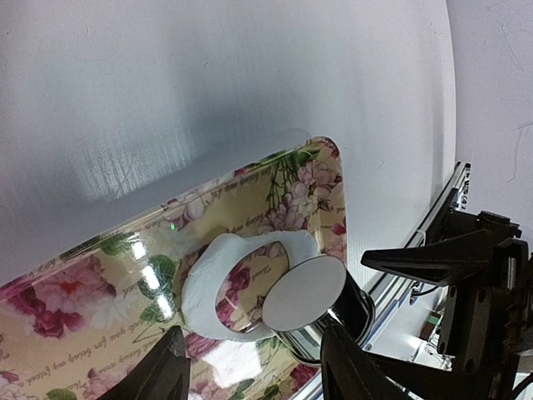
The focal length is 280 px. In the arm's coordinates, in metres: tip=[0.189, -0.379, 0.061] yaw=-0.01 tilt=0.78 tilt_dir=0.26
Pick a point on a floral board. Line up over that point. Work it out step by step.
Floral board: pixel (84, 316)
Going straight down, the gripper lands at: (195, 289)
Gap right in the picture ≈ -0.052 m
Gap up in the picture ≈ -0.002 m
Picture right, in the arm's axes = (cos(yaw), sin(yaw)) = (cos(-0.01), sin(-0.01)) = (1.000, -0.010)
Picture up, in the arm's axes = (-sin(yaw), cos(yaw)) = (0.010, 1.000)
Move = gap right * picture right + gap up * picture up = -0.052 * (1.000, -0.010) + (-0.002) * (0.010, 1.000) = (-0.052, -0.001) m
New position = tip + move = (0.189, -0.379) + (-0.052, -0.001) = (0.137, -0.380) m
Length of the move = sqrt((-0.052)^2 + (-0.001)^2) = 0.052 m
Lined up already (within 0.02 m)? 0.052 >= 0.02, so no
